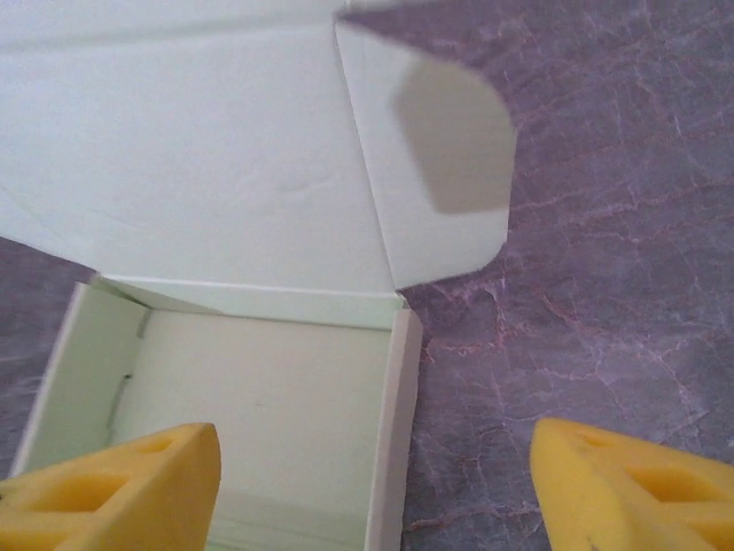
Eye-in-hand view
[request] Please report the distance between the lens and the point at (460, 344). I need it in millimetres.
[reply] 197
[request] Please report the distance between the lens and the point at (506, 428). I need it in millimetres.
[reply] 181
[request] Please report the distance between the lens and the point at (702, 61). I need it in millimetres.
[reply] 219
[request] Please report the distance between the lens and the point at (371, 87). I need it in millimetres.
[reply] 97
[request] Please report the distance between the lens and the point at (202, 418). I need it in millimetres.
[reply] 209
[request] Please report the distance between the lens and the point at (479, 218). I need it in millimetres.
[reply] 128
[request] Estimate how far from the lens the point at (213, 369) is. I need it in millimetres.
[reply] 217
